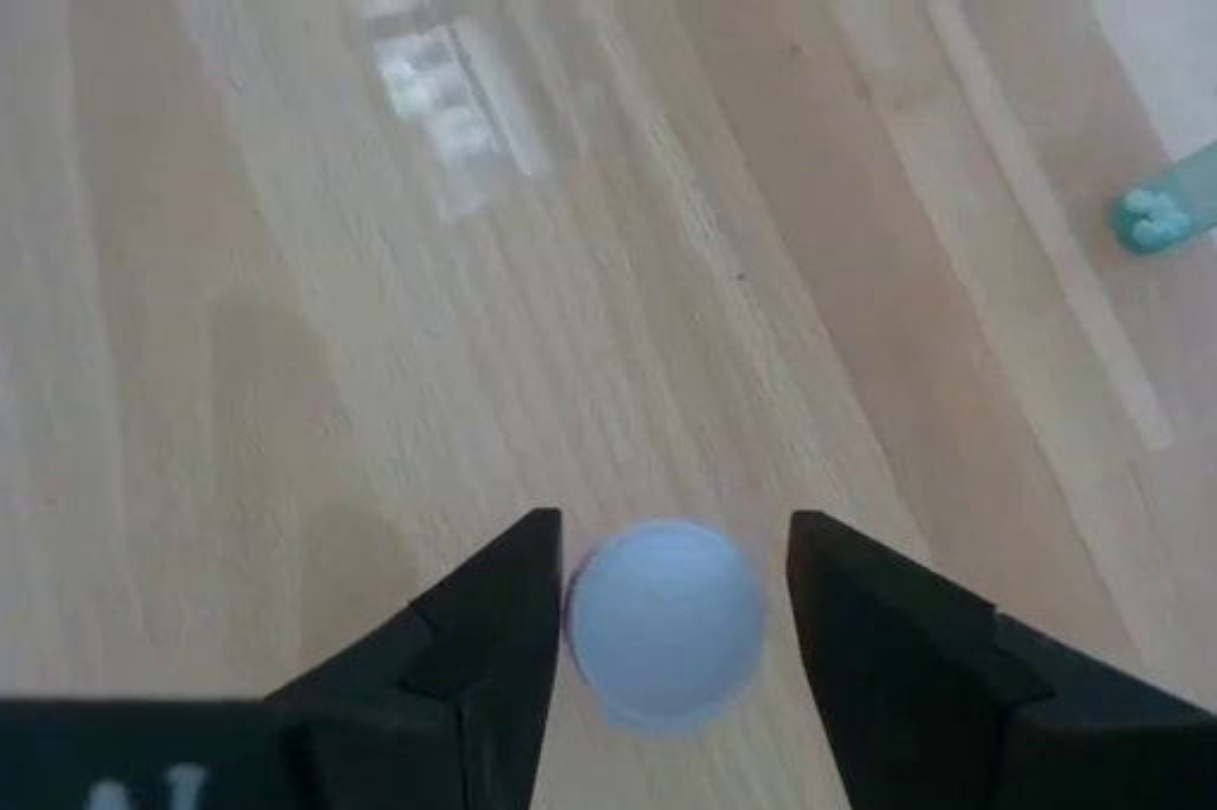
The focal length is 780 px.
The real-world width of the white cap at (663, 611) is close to 0.025 m.
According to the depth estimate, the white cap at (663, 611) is 0.098 m from the camera.
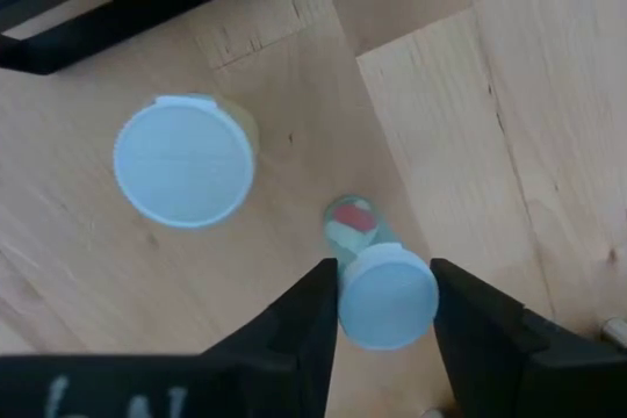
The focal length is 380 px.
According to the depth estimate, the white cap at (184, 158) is 0.072 m from the camera.
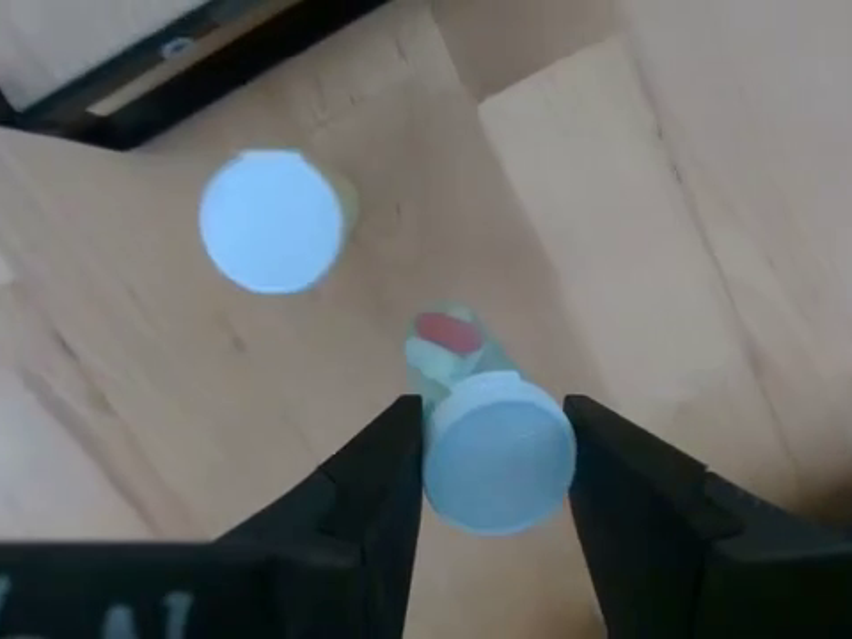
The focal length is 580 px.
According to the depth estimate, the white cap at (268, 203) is 0.104 m from the camera.
